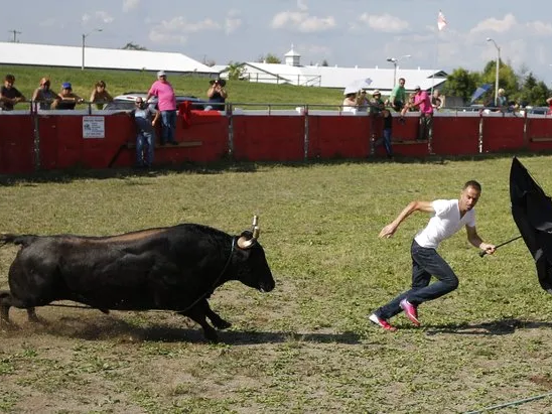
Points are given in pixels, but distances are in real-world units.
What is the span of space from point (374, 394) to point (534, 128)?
25.4 meters

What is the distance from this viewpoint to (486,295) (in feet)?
32.8

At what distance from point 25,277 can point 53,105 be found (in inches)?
522

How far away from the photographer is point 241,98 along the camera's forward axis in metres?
60.5

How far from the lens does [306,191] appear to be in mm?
18357

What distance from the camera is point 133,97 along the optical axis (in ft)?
75.5

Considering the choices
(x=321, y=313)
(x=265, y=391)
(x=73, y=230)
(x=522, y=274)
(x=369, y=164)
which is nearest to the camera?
(x=265, y=391)

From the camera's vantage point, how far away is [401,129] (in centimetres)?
2641

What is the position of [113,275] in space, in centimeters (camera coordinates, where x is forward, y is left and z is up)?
(783, 128, -54)

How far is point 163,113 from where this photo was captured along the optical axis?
838 inches

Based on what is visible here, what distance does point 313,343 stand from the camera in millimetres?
8092

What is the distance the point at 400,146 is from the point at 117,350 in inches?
763

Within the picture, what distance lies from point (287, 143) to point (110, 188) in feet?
22.9

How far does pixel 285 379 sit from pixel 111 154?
14284mm

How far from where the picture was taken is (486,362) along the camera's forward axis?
7606 millimetres

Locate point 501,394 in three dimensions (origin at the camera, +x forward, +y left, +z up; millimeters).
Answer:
(6763, -1533, -1276)

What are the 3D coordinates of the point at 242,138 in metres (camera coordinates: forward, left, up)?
(23.10, 0.78, 1.59)

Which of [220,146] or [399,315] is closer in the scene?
[399,315]

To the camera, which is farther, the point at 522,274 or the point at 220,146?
the point at 220,146

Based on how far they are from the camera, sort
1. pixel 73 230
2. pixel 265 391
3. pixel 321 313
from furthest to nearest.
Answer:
pixel 73 230 > pixel 321 313 > pixel 265 391

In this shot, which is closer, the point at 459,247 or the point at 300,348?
the point at 300,348

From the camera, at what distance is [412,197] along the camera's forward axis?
1783 centimetres

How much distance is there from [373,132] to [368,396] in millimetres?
19352
